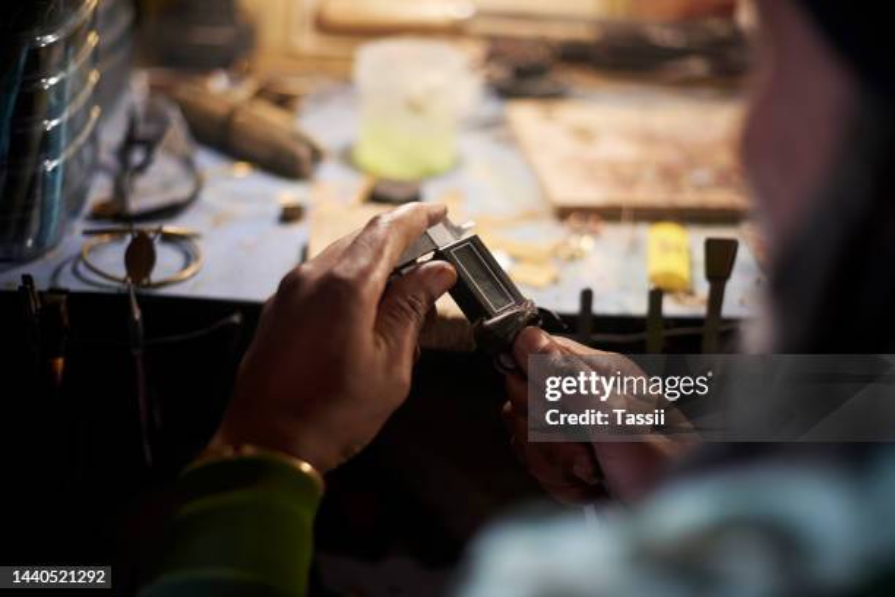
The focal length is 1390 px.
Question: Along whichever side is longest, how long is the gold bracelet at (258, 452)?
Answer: 5.8 cm.

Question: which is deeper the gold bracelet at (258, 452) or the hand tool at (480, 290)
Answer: The hand tool.

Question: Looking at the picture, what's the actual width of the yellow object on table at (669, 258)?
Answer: 3.2 cm.

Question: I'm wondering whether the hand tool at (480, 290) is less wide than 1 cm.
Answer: No.

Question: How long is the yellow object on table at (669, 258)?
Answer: 5.1 cm.

